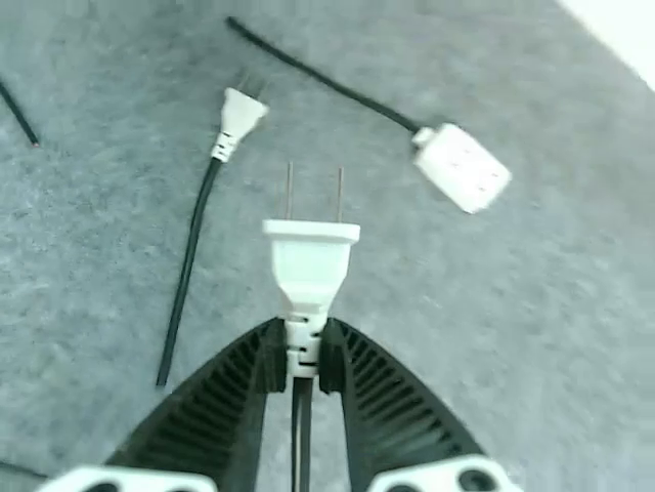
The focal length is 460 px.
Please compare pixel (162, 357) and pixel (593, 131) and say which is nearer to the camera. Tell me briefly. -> Closer: pixel (162, 357)
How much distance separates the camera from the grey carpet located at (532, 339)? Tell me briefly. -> About 28.0cm from the camera.
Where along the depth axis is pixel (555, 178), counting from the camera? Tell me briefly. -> 29.4cm.
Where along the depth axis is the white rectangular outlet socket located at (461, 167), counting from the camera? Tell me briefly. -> Estimated at 28.0cm.
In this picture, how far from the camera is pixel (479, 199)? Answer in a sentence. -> I'd estimate 28.1cm.
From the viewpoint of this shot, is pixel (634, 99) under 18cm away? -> no
